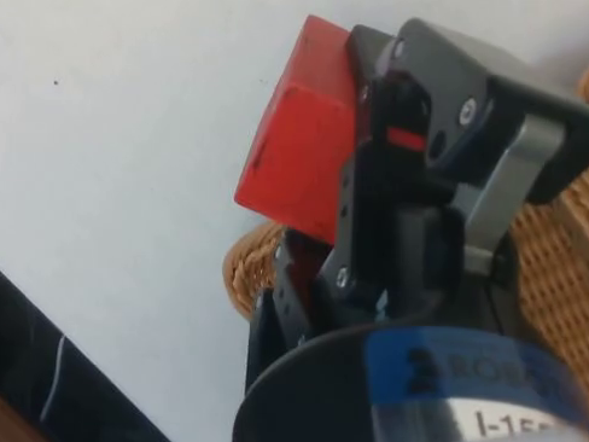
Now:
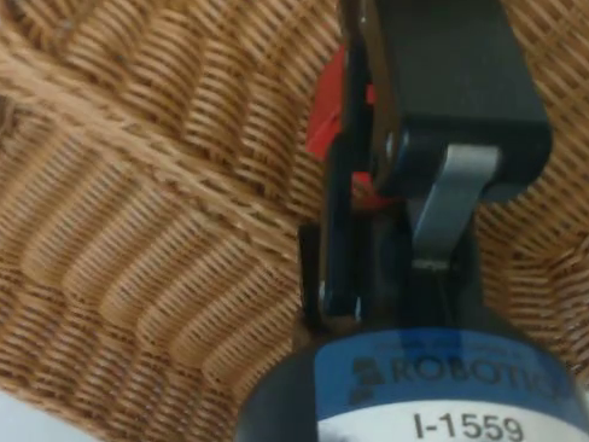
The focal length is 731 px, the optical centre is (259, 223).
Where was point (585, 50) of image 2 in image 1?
out of view
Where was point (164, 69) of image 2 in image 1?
out of view
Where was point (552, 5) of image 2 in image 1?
out of view
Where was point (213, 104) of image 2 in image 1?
out of view
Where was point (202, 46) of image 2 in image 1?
out of view
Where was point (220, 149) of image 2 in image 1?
out of view
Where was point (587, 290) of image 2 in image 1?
out of view
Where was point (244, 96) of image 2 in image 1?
out of view
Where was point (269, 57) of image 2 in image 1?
out of view
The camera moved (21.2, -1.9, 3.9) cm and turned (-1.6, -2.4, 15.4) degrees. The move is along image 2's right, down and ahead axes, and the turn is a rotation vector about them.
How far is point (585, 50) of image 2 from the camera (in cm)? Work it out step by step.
Match in image 1: out of view, so can't triangulate
Estimated depth ≈ 27.6 cm
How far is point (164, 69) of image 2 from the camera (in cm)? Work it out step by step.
Match in image 1: out of view, so can't triangulate
Estimated depth ≈ 27.7 cm
